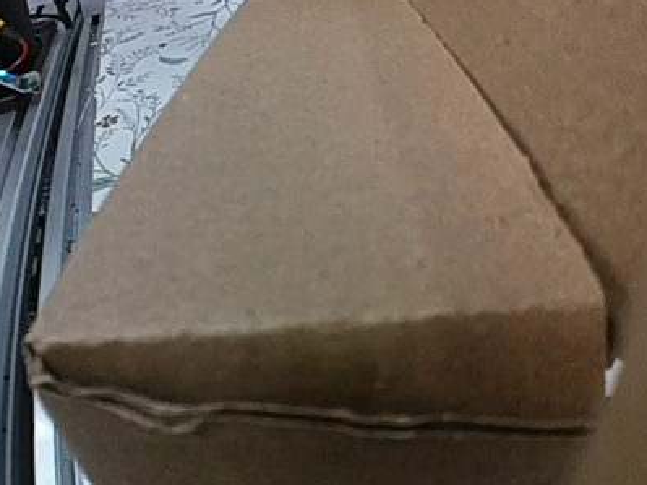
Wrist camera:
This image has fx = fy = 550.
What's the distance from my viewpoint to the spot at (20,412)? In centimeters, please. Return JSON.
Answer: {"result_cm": 16.8}
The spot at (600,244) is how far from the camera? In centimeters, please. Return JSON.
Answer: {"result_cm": 4.3}
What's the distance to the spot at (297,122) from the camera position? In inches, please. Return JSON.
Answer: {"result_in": 2.7}
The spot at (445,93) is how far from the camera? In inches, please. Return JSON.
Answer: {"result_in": 2.9}
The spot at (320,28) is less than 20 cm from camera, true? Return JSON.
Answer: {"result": true}
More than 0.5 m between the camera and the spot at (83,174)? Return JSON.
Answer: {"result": false}
